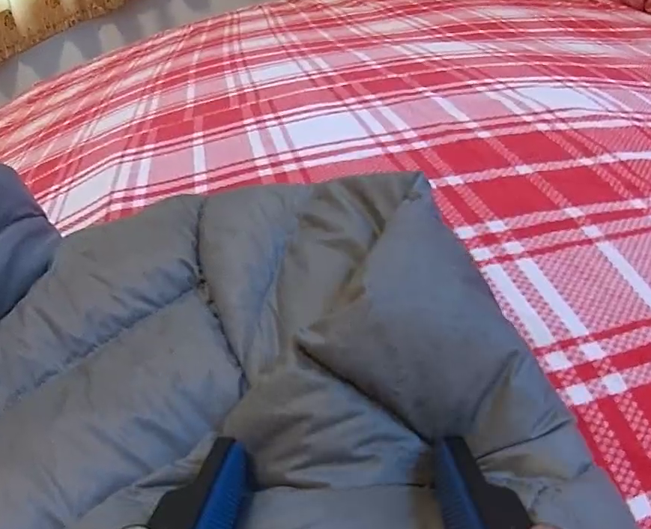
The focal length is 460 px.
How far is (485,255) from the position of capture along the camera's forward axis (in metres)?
0.178

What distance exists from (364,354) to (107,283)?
0.106m

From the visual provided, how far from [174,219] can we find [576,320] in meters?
0.160

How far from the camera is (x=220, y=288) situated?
151 millimetres

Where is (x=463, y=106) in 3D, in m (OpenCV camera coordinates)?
(0.092, -0.110, 0.292)

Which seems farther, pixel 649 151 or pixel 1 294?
pixel 649 151

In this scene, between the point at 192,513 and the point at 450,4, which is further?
the point at 450,4

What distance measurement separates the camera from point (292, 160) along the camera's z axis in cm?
26.6

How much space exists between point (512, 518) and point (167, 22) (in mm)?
2033

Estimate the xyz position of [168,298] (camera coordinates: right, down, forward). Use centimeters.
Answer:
(-5.6, 1.1, 15.9)

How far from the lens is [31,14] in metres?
1.387

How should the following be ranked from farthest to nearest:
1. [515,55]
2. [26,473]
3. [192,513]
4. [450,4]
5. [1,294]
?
[450,4] → [515,55] → [1,294] → [26,473] → [192,513]

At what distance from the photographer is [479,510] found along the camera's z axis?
7.6 cm

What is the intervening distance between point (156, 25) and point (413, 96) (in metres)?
1.778

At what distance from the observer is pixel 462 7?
59.3 centimetres

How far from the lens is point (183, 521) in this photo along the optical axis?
0.075m

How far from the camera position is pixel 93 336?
15.0 centimetres

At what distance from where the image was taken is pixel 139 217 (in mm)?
189

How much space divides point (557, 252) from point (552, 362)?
56mm

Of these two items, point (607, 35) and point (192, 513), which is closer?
point (192, 513)

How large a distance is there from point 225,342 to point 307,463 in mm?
49

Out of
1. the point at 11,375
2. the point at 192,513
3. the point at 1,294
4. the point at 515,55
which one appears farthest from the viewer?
the point at 515,55

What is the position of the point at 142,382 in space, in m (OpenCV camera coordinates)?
(-0.056, 0.035, 0.130)
